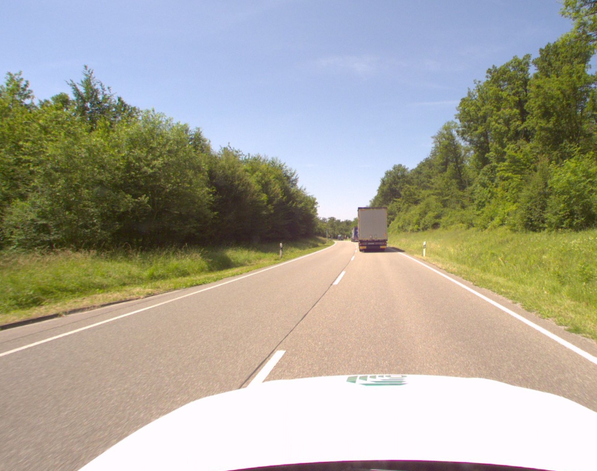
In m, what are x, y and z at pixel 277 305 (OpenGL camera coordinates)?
(-0.38, -1.53, -8.45)

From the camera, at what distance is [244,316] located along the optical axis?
296 inches

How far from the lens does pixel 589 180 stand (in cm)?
1646

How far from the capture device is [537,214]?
20.8m

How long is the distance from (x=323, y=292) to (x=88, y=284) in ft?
27.5

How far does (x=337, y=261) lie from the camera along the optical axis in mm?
21747

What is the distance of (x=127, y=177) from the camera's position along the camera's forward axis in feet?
70.9

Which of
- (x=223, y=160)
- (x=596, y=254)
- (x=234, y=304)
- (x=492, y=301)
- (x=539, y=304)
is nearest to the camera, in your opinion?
(x=539, y=304)

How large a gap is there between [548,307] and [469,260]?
1201 centimetres

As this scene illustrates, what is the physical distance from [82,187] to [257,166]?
83.3 ft

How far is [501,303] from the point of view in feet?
24.3

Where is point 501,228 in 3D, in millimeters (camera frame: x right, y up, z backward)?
(16403, 515, -27528)

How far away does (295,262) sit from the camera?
23.1m

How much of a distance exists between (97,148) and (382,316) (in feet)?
54.0

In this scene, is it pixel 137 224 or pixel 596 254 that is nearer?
pixel 596 254

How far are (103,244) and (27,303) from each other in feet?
36.7

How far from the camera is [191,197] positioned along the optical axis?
24.3 meters

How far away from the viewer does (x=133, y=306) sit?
9525 mm

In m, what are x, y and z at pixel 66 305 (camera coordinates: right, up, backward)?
(-5.45, -1.68, -10.40)

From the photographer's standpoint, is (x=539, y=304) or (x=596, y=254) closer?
(x=539, y=304)

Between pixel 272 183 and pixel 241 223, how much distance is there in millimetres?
14771

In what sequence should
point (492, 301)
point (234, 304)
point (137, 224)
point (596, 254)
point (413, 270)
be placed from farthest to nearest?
point (137, 224) > point (413, 270) > point (596, 254) > point (234, 304) > point (492, 301)

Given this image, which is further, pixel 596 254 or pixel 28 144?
pixel 28 144
